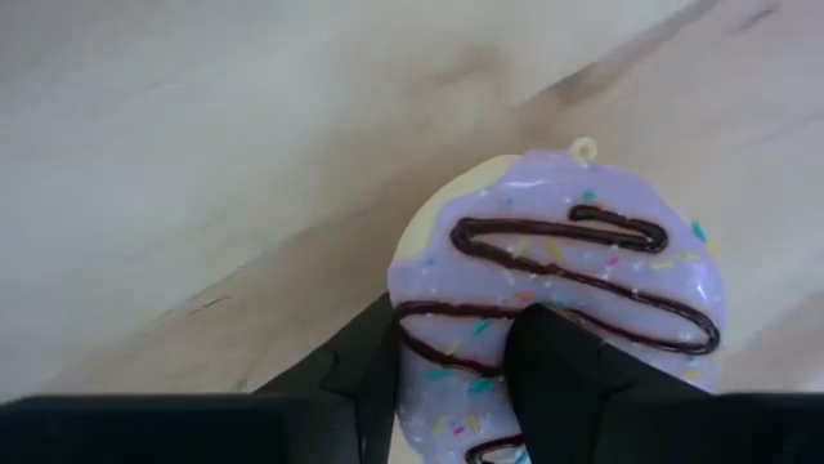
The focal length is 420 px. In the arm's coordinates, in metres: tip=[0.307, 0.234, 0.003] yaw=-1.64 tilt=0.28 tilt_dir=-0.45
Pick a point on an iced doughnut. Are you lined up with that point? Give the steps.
Iced doughnut: pixel (547, 230)
Spot straight below the gripper: (453, 309)
Offset right in the image ≈ 0.015 m
Offset up in the image ≈ 0.022 m
Image right, in the arm's axes = (cos(yaw), sin(yaw)) = (cos(-1.64), sin(-1.64)) = (-0.069, -0.998)
Image up, in the arm's axes = (-sin(yaw), cos(yaw)) = (0.998, -0.069)
Move = offset right × image right + offset up × image up = 0.015 × (-0.069, -0.998) + 0.022 × (0.998, -0.069) = (0.021, -0.016) m
New position = tip + move = (0.307, 0.234) + (0.021, -0.016) = (0.328, 0.218) m
Distance to move = √(0.021² + (-0.016)²) = 0.026 m
Lined up (within 0.02 m)? 0.026 ≥ 0.02, so no
